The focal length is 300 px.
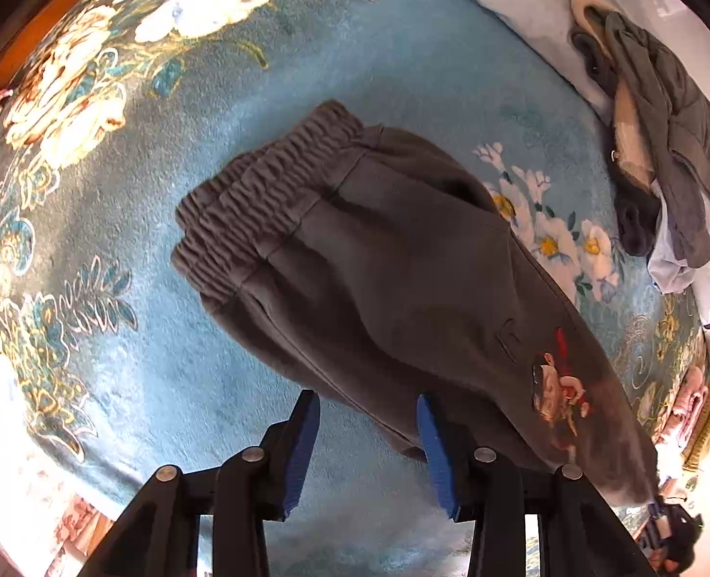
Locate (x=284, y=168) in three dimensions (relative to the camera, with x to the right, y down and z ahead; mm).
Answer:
(-40, -69, 158)

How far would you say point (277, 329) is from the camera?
161mm

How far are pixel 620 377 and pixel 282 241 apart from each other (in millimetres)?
416

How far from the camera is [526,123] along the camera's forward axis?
0.220 m

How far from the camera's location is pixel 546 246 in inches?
8.95

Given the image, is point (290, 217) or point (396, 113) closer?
point (290, 217)

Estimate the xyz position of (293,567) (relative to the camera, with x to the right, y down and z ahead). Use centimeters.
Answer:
(-6.2, 25.6, 18.3)

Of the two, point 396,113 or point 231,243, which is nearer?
point 231,243

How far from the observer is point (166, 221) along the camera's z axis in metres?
0.166

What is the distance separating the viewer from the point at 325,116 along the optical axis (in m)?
0.159

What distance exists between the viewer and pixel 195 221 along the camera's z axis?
153 mm

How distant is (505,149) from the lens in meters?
0.216

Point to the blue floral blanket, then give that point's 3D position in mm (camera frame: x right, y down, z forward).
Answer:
(166, 356), at (-127, 42, 167)

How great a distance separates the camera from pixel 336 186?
6.46 inches

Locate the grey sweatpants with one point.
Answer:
[399, 279]

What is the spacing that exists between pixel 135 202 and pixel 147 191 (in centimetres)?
1.1

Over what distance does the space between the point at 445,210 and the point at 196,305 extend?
0.536ft

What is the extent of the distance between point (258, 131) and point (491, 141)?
0.601ft
